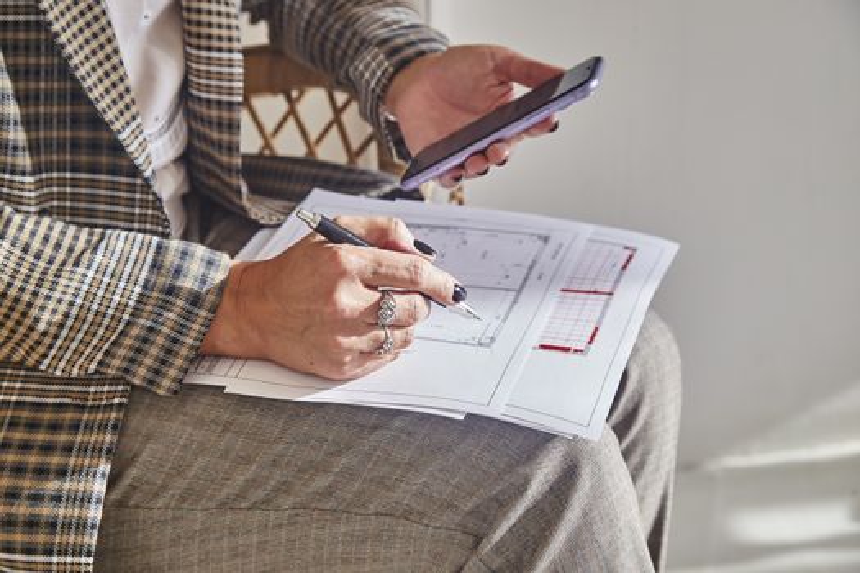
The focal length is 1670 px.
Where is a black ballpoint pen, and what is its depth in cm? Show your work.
Pixel: (357, 241)
Edges: (297, 210), (479, 320)
Apparent size = √((479 − 297)² + (320 − 210)²) = 213 px
Real size ≈ 13.1 cm
Depth = focal length × real size / apparent size = 1670 × 13.1 / 213 = 102.7 cm
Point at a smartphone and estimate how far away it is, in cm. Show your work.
Pixel: (503, 121)
Edges: (400, 180), (603, 66)
Apparent size = √((603 − 400)² + (180 − 66)²) = 233 px
Real size ≈ 15.4 cm
Depth = focal length × real size / apparent size = 1670 × 15.4 / 233 = 110.4 cm
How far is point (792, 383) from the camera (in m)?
1.513
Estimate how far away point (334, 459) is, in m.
1.005
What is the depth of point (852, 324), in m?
1.466
